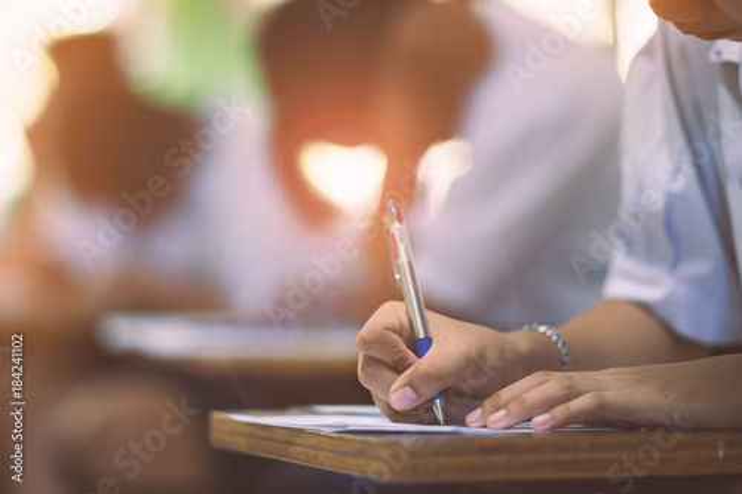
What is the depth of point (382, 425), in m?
1.26
